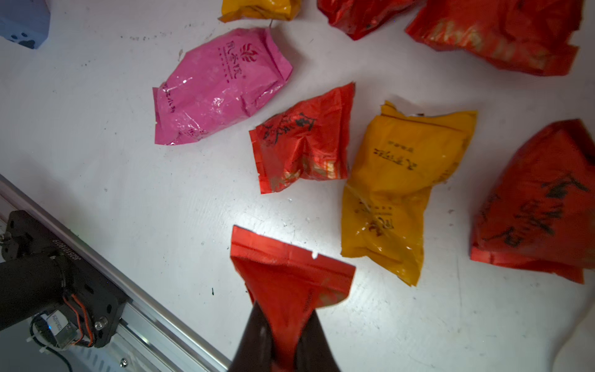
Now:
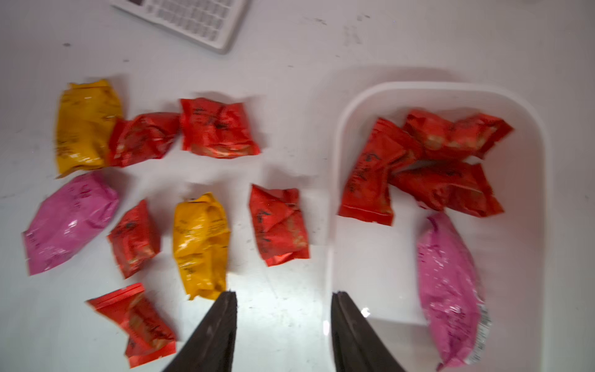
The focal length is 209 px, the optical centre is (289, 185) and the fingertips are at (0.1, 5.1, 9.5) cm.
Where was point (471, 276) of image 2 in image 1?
out of view
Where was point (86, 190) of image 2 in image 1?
[251, 52]
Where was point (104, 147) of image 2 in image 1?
out of view
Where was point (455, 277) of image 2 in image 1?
out of view
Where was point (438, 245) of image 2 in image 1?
out of view
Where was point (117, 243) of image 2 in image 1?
[277, 143]
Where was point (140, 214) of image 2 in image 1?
[328, 110]
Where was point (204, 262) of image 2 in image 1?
[403, 218]
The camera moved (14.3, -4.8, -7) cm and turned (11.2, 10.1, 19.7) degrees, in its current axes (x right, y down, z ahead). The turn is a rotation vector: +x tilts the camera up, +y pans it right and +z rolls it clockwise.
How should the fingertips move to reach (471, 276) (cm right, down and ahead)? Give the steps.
In image 1: out of view, so can't triangulate
Depth by eye ≈ 18.5 cm
Right of the camera ≈ 16.2 cm
Down from the camera ≈ 7.5 cm
Offset = (right, down, depth) - fingertips = (16.2, 7.5, 18.5) - (0.1, 5.1, 9.5) = (16.1, 2.4, 9.0) cm
Would the fingertips close on that exact spot? no
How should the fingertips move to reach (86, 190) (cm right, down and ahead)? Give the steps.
In image 1: (251, 52)
Lens distortion: small
Without the rotation = (251, 52) rotated by (-11.2, -10.1, -19.7) degrees = (182, 122)
Shift in x = 182 - 86 = 96 px
Pixels from centre = 182 - 289 = -107 px
Depth = (focal length × move right - pixels from centre × move ahead) / shift = (209 × 14.3 - (-107) × (-7)) / 96 = (2988.7 - 749) / 96 = 2239.7 / 96 = 23.3 cm
Right of the camera = (x - centre x) × depth / focal length = (86 - 289) × 23.3 / 209 = -22.6 cm
Down from the camera = (y - centre y) × depth / focal length = (190 - 185) × 23.3 / 209 = 0.6 cm
Offset = (right, down, depth) - fingertips = (-22.6, 0.6, 23.3) - (0.1, 5.1, 9.5) = (-22.7, -4.5, 13.8) cm
Would the fingertips close on that exact spot? no
